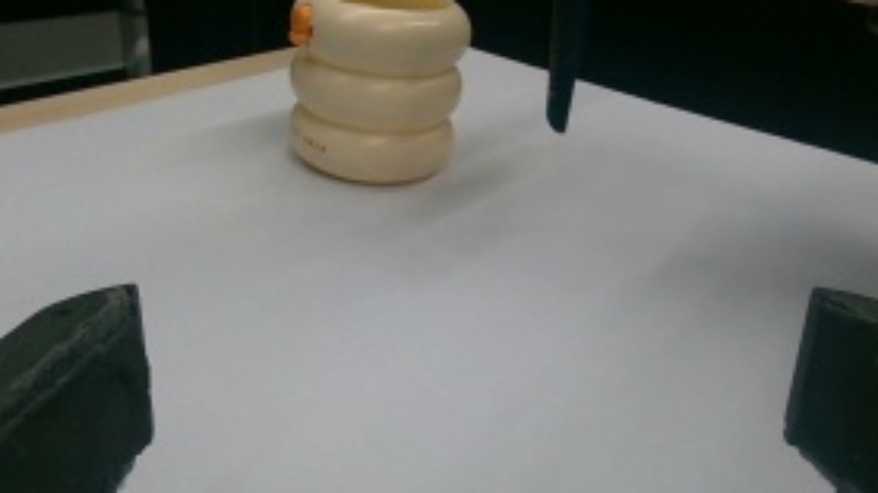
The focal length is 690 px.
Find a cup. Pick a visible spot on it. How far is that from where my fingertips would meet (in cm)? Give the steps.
Where the fingertips would meet: at (465, 314), depth ≈ 11.4 cm
Cup: at (380, 33), depth ≈ 35.7 cm
Forward = object depth − fingertip depth = 35.7 − 11.4 = 24.3 cm
Right of the fingertips ≈ -2.4 cm
Down from the fingertips ≈ -13.0 cm
Total distance = √(forward² + right² + down²) = √(24.3² + (-2.4)² + (-13.0)²) = 27.7 cm
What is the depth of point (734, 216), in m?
0.430
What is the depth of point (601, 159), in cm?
48.1
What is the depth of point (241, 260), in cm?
32.4
